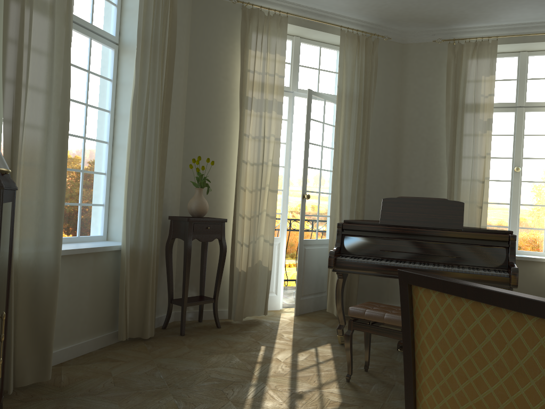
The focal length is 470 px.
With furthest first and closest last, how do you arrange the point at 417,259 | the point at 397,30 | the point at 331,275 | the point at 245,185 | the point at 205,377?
the point at 397,30 > the point at 331,275 > the point at 245,185 > the point at 417,259 > the point at 205,377

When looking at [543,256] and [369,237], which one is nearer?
[369,237]

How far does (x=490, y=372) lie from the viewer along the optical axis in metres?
1.27

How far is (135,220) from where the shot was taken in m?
4.13

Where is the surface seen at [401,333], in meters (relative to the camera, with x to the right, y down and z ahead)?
(0.89, 0.90, 3.28)

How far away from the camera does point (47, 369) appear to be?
3.11m

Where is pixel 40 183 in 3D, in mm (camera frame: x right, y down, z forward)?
(-1514, -137, 3084)

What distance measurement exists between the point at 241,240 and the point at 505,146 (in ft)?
11.7

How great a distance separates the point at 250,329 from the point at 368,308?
1.69 metres

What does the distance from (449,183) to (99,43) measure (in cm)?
413

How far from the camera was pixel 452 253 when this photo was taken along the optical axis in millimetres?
4049

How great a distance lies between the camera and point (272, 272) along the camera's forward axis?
5785 millimetres

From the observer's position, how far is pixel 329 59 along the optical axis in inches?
239

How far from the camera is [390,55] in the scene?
6067 mm

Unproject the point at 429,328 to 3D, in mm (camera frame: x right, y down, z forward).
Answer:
(490, 387, 1471)

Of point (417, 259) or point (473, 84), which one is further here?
point (473, 84)

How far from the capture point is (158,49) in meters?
4.20

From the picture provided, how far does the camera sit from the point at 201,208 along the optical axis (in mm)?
4659

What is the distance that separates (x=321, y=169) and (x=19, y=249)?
3.69 m

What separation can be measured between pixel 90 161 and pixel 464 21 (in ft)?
14.8

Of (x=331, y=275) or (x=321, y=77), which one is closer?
(x=331, y=275)

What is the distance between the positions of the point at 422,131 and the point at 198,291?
343cm

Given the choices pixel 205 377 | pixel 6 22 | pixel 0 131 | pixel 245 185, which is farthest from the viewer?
pixel 245 185
